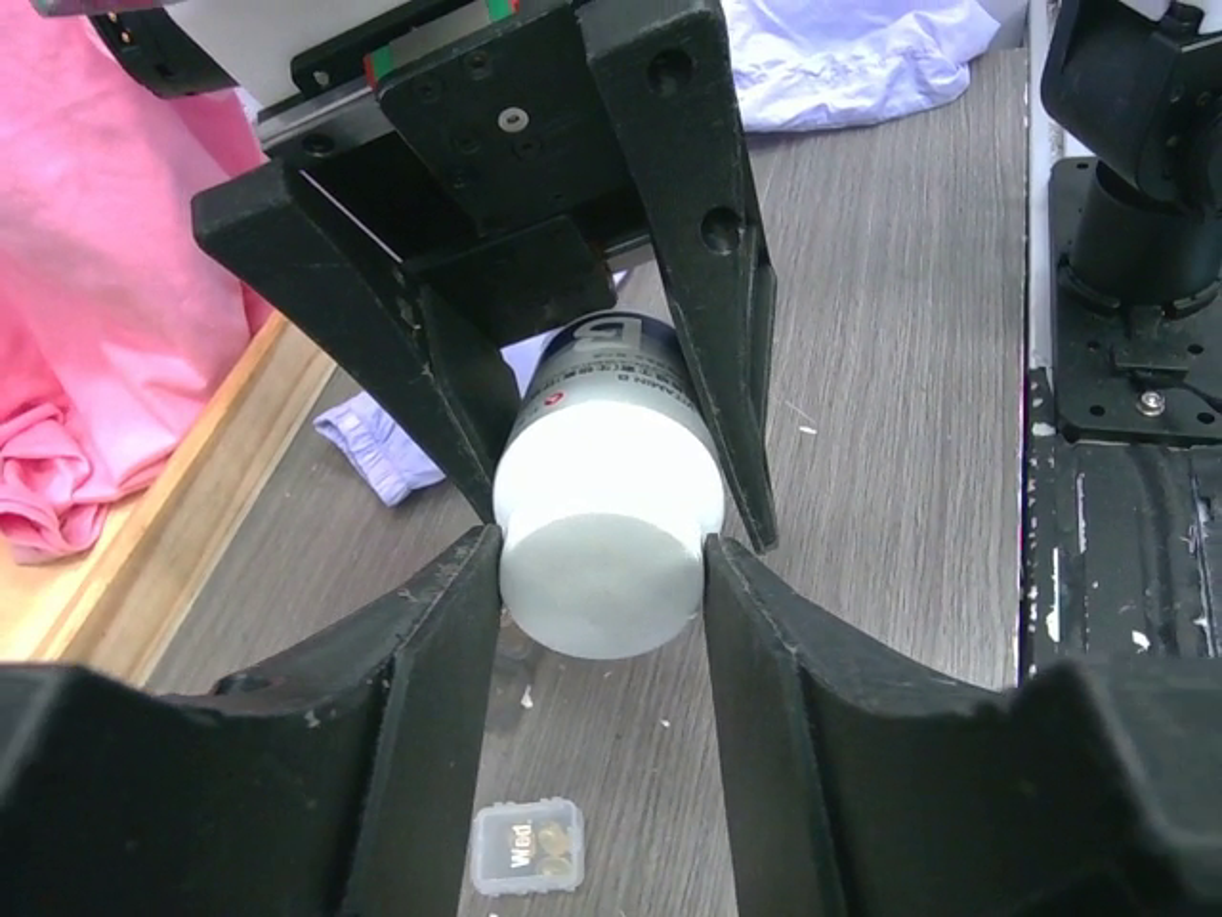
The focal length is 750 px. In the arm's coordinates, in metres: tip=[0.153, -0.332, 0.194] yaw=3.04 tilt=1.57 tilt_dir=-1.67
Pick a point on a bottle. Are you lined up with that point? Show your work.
Bottle: at (608, 491)
Spot straight below the gripper: (600, 547)
Error right in the image ≈ 0.006 m
Error up in the image ≈ 0.000 m
Image right, in the arm's axes = (cos(yaw), sin(yaw)) = (cos(3.04), sin(3.04)) = (-0.995, 0.101)
Image up, in the arm's axes = (-sin(yaw), cos(yaw)) = (-0.101, -0.995)
Move = error right × image right + error up × image up = 0.006 × (-0.995, 0.101) + 0.000 × (-0.101, -0.995) = (-0.006, 0.001) m
Goal = tip + move = (0.153, -0.332) + (-0.006, 0.001) = (0.147, -0.331) m
Length of the move = √((-0.006)² + 0.001²) = 0.006 m
Lined up (within 0.02 m)? 0.006 < 0.02, so yes
